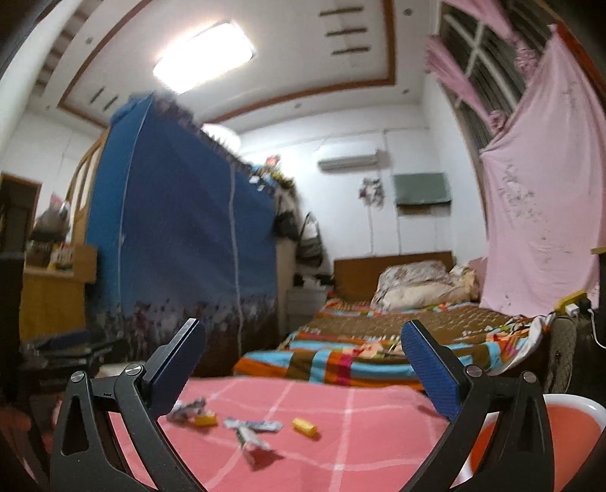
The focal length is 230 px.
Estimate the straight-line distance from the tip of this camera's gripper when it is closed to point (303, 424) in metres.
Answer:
0.190

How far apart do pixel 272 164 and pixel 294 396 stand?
3.264 meters

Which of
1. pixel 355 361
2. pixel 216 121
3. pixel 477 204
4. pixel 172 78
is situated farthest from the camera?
pixel 216 121

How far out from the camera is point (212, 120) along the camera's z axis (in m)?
3.255

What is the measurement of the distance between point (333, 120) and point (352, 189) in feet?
3.839

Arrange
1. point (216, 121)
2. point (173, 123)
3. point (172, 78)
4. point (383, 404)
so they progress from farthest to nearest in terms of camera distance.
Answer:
1. point (216, 121)
2. point (172, 78)
3. point (173, 123)
4. point (383, 404)

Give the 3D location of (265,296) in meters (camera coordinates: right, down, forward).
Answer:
(-0.280, 0.344, 1.811)

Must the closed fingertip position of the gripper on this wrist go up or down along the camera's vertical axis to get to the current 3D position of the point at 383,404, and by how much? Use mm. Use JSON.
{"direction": "down", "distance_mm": 170}

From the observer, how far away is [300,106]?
2972 mm

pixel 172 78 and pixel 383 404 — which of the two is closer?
pixel 383 404

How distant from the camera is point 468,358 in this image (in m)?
0.533

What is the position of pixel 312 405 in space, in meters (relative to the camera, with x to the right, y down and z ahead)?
(0.017, 0.221, 0.284)

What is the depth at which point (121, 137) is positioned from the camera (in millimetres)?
761

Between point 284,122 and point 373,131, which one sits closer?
point 373,131

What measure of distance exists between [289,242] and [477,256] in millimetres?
2013

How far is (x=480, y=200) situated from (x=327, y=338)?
172.7cm

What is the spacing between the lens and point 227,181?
1.453 metres

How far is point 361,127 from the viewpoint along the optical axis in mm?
2869

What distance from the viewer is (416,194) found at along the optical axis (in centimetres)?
249.3

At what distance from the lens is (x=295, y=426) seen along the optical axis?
0.733 ft

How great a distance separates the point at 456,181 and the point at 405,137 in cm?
102.0

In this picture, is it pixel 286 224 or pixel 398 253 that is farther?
pixel 398 253

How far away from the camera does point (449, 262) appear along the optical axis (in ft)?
7.516

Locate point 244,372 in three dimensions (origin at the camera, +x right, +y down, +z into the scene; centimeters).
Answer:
(-18.3, 39.5, 67.7)

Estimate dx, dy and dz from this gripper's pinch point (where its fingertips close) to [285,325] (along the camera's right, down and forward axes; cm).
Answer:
(-15.6, 68.6, 209.9)

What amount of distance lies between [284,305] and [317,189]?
1.556 meters

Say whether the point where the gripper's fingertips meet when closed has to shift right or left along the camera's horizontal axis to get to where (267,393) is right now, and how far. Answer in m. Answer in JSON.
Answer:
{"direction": "left", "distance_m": 0.056}
